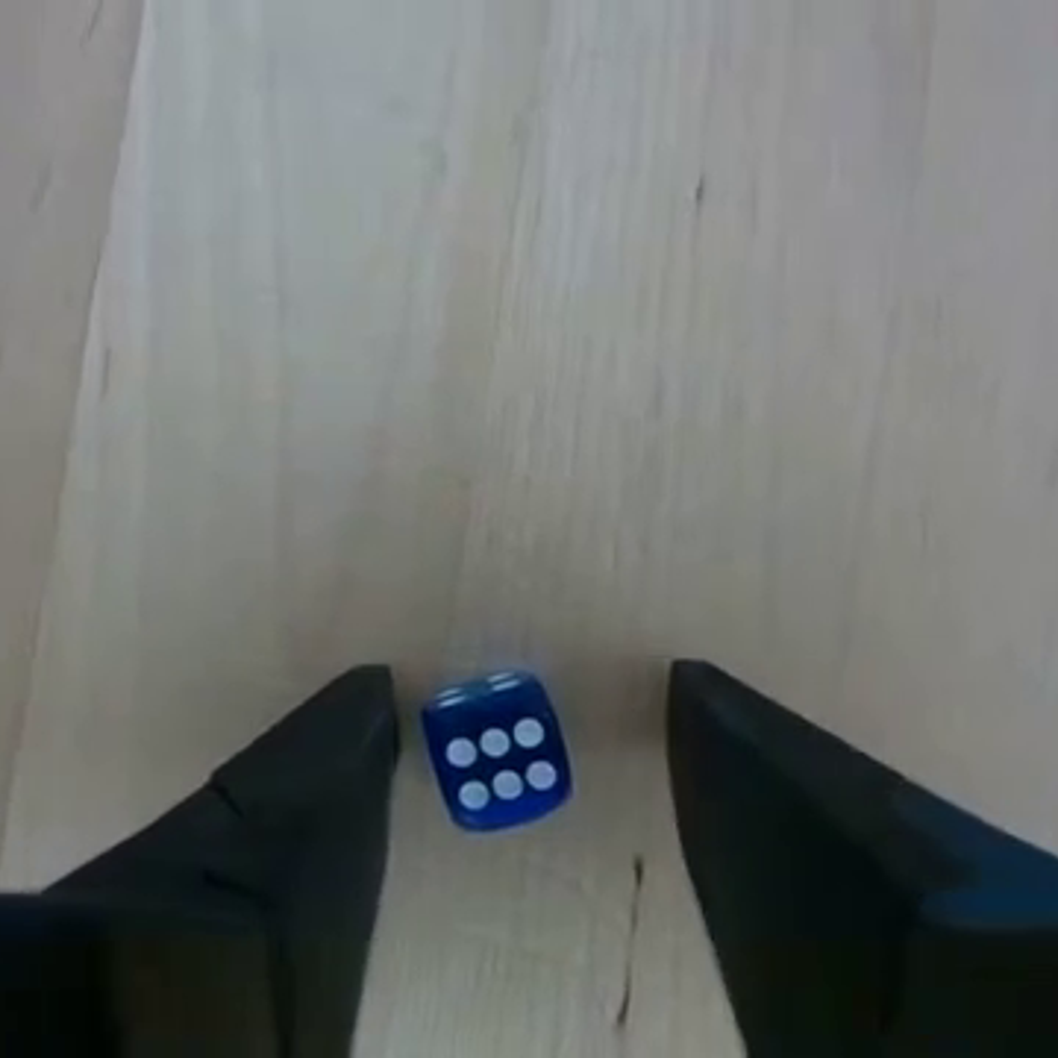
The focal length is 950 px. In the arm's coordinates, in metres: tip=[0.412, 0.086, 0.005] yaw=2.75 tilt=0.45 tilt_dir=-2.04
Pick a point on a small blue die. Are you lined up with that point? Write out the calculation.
Small blue die: pixel (492, 730)
Spot straight below the gripper: (514, 707)
Error right in the image ≈ -0.004 m
Error up in the image ≈ -0.002 m
Image right, in the arm's axes = (cos(yaw), sin(yaw)) = (cos(2.75), sin(2.75)) = (-0.924, 0.382)
Image up, in the arm's axes = (-sin(yaw), cos(yaw)) = (-0.382, -0.924)
Move = error right * image right + error up * image up = -0.004 * (-0.924, 0.382) + (-0.002) * (-0.382, -0.924) = (0.004, 0.000) m
New position = tip + move = (0.412, 0.086) + (0.004, 0.000) = (0.416, 0.086) m
Distance to move = sqrt(0.004^2 + 0.000^2) = 0.004 m
Lined up (within 0.02 m)? 0.004 < 0.02, so yes
